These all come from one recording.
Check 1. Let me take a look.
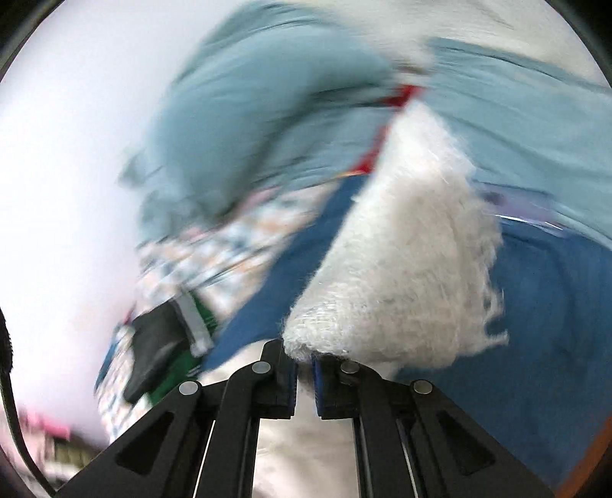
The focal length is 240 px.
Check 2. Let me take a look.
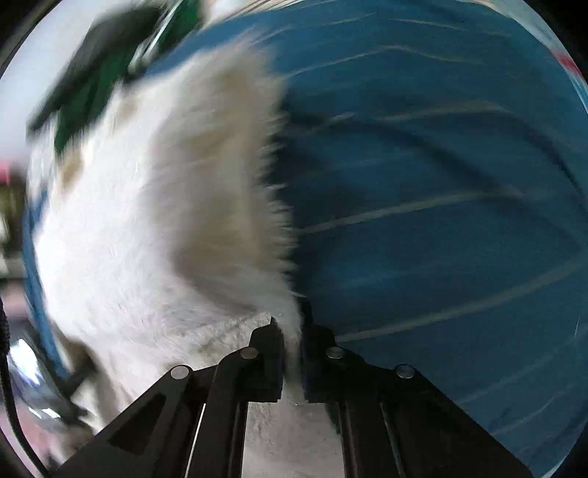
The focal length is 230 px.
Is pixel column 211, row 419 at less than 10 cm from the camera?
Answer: Yep.
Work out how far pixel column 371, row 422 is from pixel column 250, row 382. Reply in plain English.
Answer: About 4.2 cm, straight-line.
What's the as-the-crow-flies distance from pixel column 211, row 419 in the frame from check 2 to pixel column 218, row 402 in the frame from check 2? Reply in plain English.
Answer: Best guess: 0.7 cm.
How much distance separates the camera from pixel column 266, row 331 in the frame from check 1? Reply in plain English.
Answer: I'd say 34.6 cm.
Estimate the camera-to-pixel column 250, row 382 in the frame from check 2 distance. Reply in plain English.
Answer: That's 6.6 cm.
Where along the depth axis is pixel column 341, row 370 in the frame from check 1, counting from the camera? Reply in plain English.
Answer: Depth: 7.5 cm.
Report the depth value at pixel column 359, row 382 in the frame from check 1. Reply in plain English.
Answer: Somewhere near 6.9 cm.
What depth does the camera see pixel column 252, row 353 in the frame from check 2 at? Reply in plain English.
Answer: 7.4 cm from the camera.
